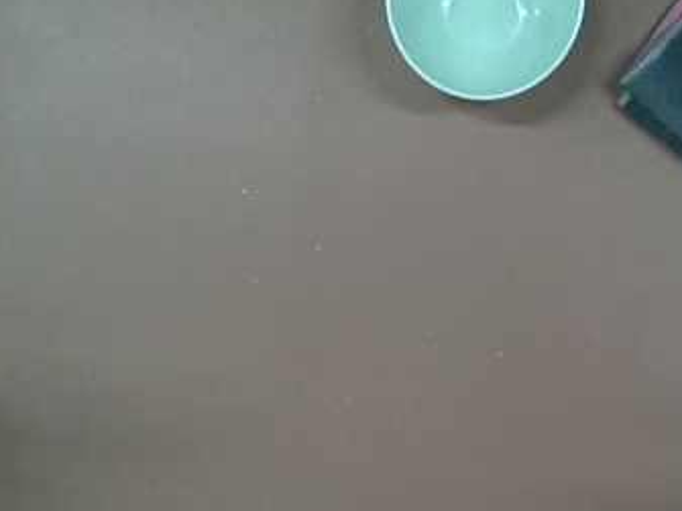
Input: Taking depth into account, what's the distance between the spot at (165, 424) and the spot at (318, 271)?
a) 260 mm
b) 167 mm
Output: b
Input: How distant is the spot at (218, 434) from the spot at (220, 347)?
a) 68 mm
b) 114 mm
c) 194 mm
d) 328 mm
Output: a
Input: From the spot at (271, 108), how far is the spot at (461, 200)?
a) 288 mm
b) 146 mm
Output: b
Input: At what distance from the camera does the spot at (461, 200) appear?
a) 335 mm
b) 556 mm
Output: b
